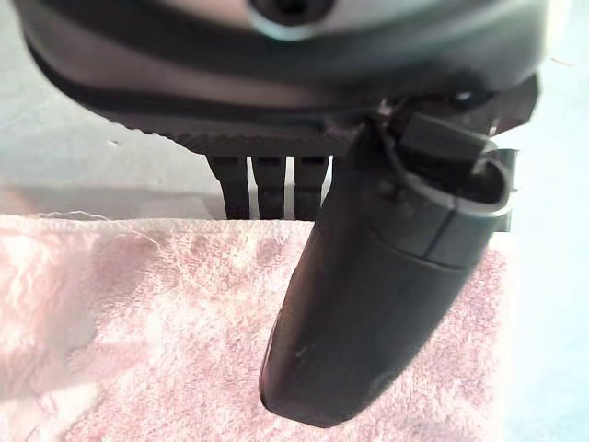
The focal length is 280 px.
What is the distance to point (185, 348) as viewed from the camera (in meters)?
0.142

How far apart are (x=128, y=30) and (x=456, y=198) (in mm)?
54

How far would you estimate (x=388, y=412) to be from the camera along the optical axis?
0.136 m

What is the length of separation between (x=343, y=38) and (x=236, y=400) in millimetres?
163

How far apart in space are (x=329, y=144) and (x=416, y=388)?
129 mm

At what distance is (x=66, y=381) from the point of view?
14.8 centimetres

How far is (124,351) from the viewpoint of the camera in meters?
0.145

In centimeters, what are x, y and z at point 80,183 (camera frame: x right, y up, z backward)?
(-13.6, 3.0, -17.6)

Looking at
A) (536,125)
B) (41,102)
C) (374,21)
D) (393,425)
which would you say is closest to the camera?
(374,21)

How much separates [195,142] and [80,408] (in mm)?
164

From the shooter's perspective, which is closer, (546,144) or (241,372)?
(241,372)

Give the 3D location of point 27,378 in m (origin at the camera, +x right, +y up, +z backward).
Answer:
(-0.141, -0.077, -0.143)

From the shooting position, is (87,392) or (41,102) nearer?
(87,392)

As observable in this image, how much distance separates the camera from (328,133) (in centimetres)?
6.2

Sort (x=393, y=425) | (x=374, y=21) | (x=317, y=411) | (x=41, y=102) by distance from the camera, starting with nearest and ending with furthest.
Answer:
(x=374, y=21)
(x=317, y=411)
(x=393, y=425)
(x=41, y=102)

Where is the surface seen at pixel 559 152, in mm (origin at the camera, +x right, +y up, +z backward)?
(189, 56, -197)

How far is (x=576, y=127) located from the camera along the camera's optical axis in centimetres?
19.7

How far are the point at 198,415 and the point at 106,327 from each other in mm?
66

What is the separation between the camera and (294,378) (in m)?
0.069

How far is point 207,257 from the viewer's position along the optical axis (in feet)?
0.485

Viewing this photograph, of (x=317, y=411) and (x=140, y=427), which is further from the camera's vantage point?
(x=140, y=427)

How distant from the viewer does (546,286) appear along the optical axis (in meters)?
0.200

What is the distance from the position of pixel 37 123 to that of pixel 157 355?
16.2cm
